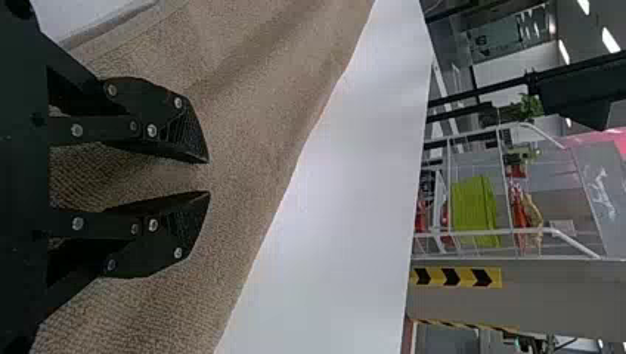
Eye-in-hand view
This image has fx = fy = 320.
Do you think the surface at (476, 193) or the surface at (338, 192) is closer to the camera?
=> The surface at (338, 192)
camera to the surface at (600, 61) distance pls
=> 178.2 cm
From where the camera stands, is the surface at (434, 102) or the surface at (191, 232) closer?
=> The surface at (191, 232)
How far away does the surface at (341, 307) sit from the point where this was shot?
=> 33.5 cm
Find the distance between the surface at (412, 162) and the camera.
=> 63.6 cm
